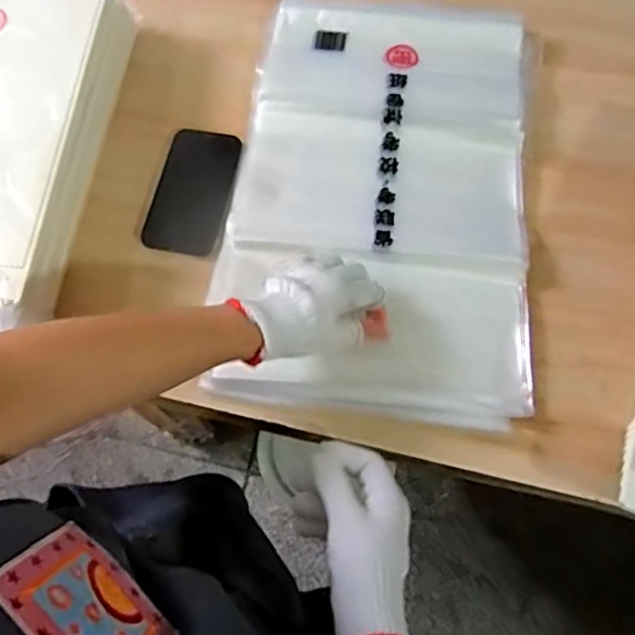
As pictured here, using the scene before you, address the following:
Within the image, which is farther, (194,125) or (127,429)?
(127,429)

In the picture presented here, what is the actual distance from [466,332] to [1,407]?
1.302 feet

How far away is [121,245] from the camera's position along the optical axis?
644 millimetres

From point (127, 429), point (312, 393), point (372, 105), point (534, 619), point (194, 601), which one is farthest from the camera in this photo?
point (127, 429)

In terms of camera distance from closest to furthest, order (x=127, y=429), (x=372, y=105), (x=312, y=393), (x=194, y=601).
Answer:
(x=194, y=601) → (x=312, y=393) → (x=372, y=105) → (x=127, y=429)

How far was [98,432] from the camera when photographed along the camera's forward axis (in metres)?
1.39

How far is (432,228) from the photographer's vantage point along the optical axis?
2.061 ft

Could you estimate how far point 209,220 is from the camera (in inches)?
25.27

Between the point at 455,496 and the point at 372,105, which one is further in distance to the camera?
the point at 455,496

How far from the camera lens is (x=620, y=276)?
2.020 ft

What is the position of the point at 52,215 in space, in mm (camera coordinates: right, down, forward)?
(-258, -99, 586)

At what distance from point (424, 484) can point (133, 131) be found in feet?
3.15

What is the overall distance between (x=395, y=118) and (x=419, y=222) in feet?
0.43

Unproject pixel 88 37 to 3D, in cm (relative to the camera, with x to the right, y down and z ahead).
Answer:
(-24.7, -30.2, 63.9)

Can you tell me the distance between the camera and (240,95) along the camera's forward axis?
2.298ft

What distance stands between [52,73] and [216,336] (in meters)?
0.36

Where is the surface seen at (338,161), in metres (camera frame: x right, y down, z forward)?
(0.023, -0.170, 0.663)

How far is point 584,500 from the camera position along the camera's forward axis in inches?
21.97

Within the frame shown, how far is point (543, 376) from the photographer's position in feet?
1.94

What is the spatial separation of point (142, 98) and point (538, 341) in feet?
1.70

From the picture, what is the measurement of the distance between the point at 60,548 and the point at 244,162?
0.47 meters

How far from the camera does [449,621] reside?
3.969 ft

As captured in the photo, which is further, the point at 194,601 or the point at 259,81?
the point at 259,81
